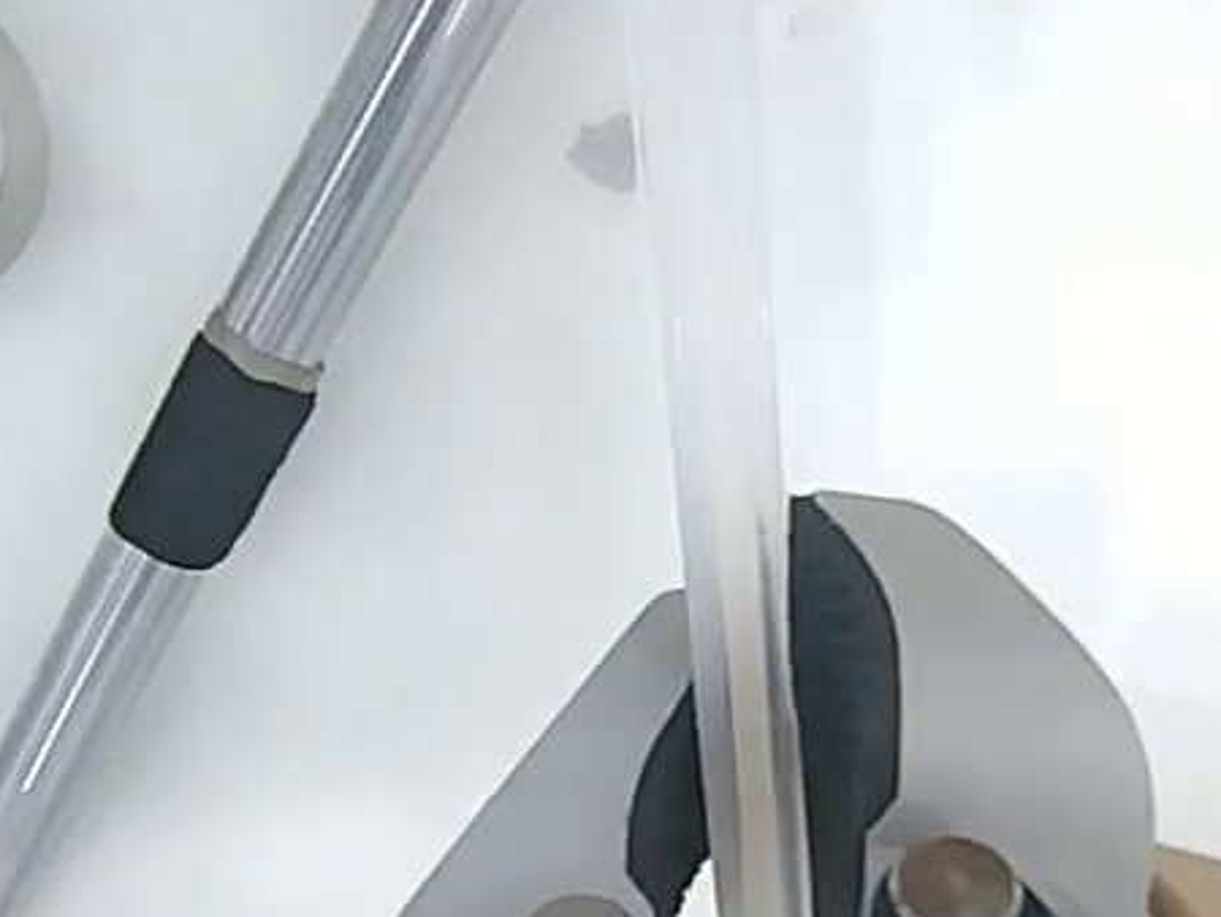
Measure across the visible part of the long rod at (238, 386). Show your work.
Physical span ≈ 2.0 cm
Opposite edges: (181, 357), (304, 421)
Span in the image = √((304 - 181)² + (421 - 357)²) = 139 px
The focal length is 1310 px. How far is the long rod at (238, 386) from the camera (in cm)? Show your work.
Distance = focal length · physical span / span in the image = 1310 · 2.0 / 139 = 18.8 cm
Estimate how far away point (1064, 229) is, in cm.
21.1
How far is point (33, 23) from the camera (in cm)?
19.7
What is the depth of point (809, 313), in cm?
21.2
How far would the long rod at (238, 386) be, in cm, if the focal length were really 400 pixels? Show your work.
Distance = focal length · physical span / span in the image = 400 · 2.0 / 139 = 5.8 cm
